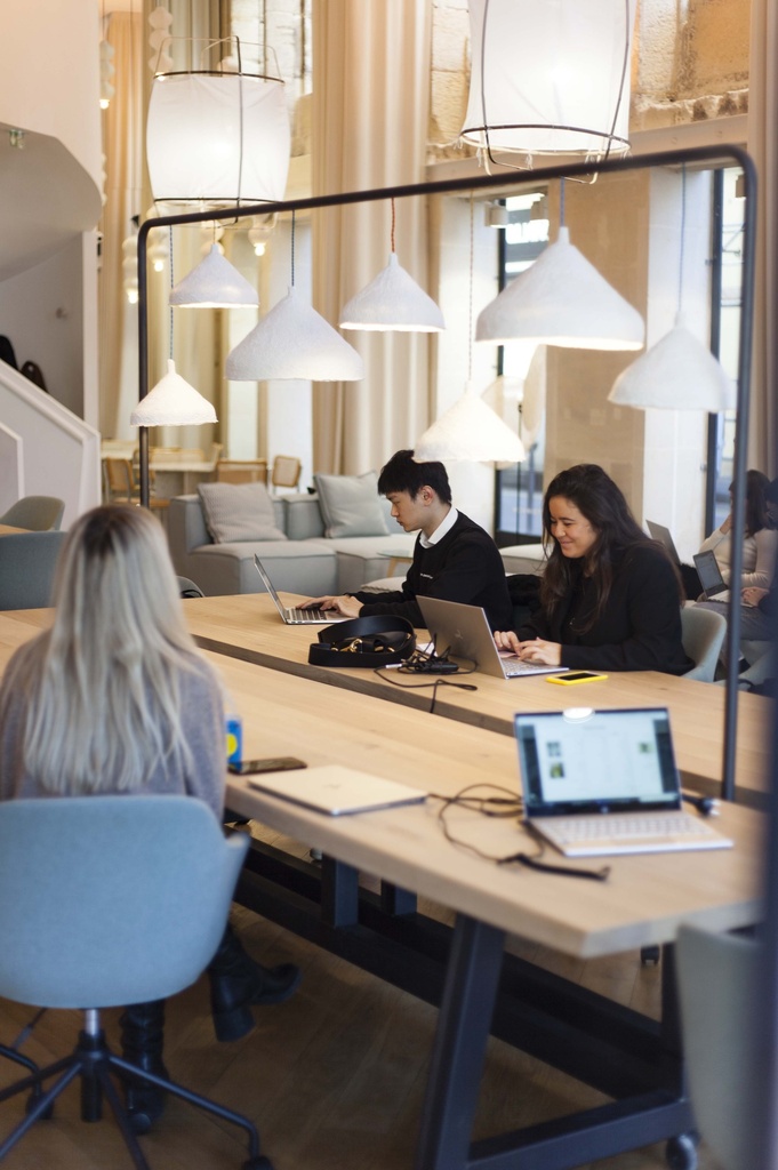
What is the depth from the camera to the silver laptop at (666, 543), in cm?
687.5
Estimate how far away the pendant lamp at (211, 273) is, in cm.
435.5
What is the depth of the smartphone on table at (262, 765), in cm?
260.4
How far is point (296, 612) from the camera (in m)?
4.484
